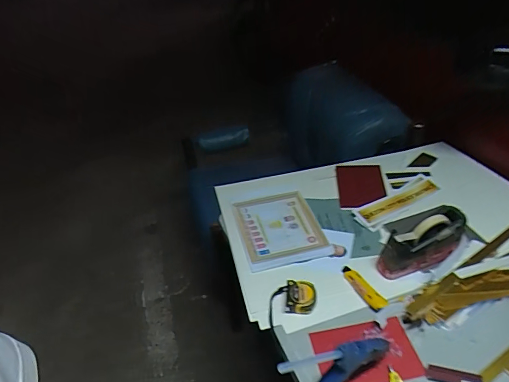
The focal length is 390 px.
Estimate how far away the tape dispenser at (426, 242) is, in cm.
88.8
